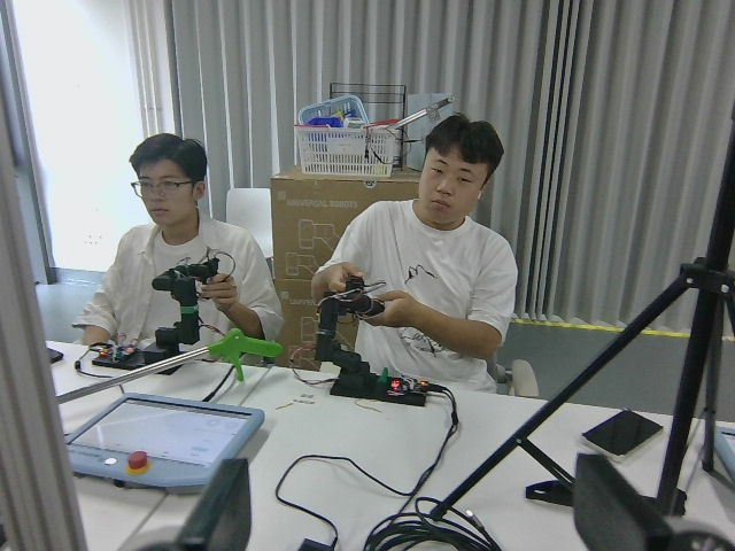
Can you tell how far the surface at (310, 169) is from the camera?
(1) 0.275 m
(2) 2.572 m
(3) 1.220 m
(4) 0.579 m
2

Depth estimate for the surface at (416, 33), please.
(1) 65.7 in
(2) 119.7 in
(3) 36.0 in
2

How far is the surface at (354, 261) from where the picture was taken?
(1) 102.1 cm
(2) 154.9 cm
2

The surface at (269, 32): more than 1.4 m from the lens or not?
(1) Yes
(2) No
1

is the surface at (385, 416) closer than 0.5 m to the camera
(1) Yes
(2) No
2

